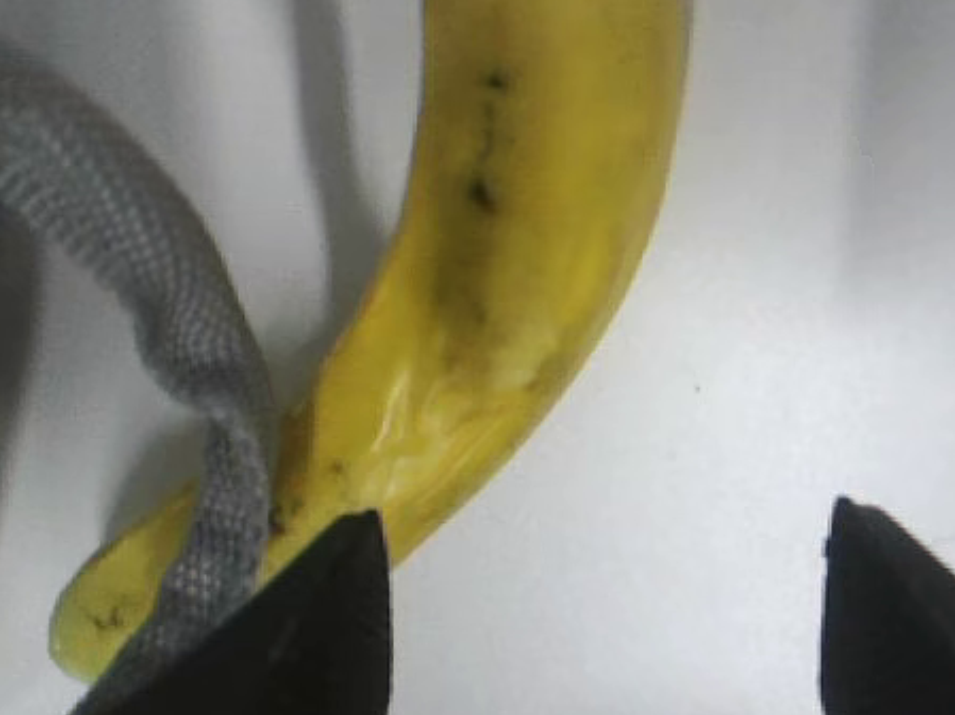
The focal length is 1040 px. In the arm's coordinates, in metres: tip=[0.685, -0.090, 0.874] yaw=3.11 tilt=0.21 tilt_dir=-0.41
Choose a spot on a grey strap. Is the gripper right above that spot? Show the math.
Grey strap: pixel (162, 318)
Spot straight below the gripper: (674, 369)
Error right in the image: about -0.067 m
Error up in the image: about 0.021 m
Image right, in the arm's axes = (cos(yaw), sin(yaw)) = (cos(3.11), sin(3.11)) = (-1.000, 0.032)
Image up, in the arm's axes = (-sin(yaw), cos(yaw)) = (-0.032, -1.000)
Move = error right * image right + error up * image up = -0.067 * (-1.000, 0.032) + 0.021 * (-0.032, -1.000) = (0.066, -0.023) m
New position = tip + move = (0.685, -0.090) + (0.066, -0.023) = (0.751, -0.113) m
Distance to move = sqrt(0.066^2 + (-0.023)^2) = 0.070 m
Lined up (within 0.02 m)? 0.070 >= 0.02, so no
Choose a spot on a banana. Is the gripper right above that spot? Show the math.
Banana: pixel (522, 171)
Spot straight below the gripper: (674, 369)
Error right in the image: about -0.018 m
Error up in the image: about 0.040 m
Image right, in the arm's axes = (cos(yaw), sin(yaw)) = (cos(3.11), sin(3.11)) = (-1.000, 0.032)
Image up, in the arm's axes = (-sin(yaw), cos(yaw)) = (-0.032, -1.000)
Move = error right * image right + error up * image up = -0.018 * (-1.000, 0.032) + 0.040 * (-0.032, -1.000) = (0.017, -0.041) m
New position = tip + move = (0.685, -0.090) + (0.017, -0.041) = (0.702, -0.131) m
Distance to move = sqrt(0.017^2 + (-0.041)^2) = 0.044 m
Lined up (within 0.02 m)? 0.044 >= 0.02, so no
